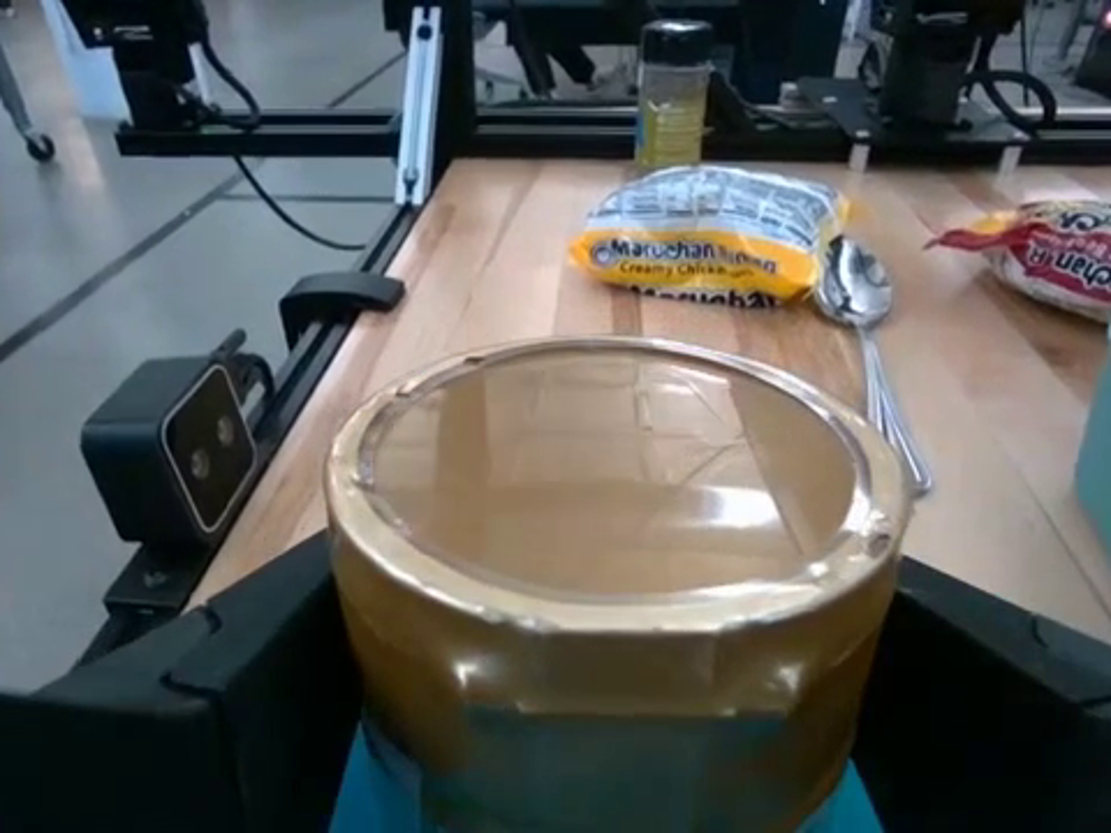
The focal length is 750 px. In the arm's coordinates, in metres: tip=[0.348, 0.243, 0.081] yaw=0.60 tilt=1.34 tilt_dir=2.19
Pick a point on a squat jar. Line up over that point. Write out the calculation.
Squat jar: pixel (609, 568)
Going straight down, the gripper lands at: (594, 546)
Offset right in the image ≈ -0.001 m
Offset up in the image ≈ -0.024 m
Image right, in the arm's axes = (cos(yaw), sin(yaw)) = (cos(0.60), sin(0.60)) = (0.825, 0.565)
Image up, in the arm's axes = (-sin(yaw), cos(yaw)) = (-0.565, 0.825)
Move = offset right × image right + offset up × image up = -0.001 × (0.825, 0.565) + (-0.024) × (-0.565, 0.825) = (0.013, -0.020) m
Goal = tip + move = (0.348, 0.243) + (0.013, -0.020) = (0.361, 0.223) m
Distance to move = √(0.013² + (-0.020)²) = 0.024 m
Lined up to begin with (within 0.02 m)? 0.024 ≥ 0.02, so no
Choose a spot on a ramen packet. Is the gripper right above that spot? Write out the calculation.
Ramen packet: pixel (723, 237)
Going straight down, the gripper lands at: (594, 546)
Offset right in the image ≈ 0.083 m
Offset up in the image ≈ 0.277 m
Image right, in the arm's axes = (cos(yaw), sin(yaw)) = (cos(0.60), sin(0.60)) = (0.825, 0.565)
Image up, in the arm's axes = (-sin(yaw), cos(yaw)) = (-0.565, 0.825)
Move = offset right × image right + offset up × image up = 0.083 × (0.825, 0.565) + 0.277 × (-0.565, 0.825) = (-0.088, 0.275) m
Goal = tip + move = (0.348, 0.243) + (-0.088, 0.275) = (0.260, 0.518) m
Distance to move = √((-0.088)² + 0.275²) = 0.289 m
Lined up (within 0.02 m)? 0.289 ≥ 0.02, so no
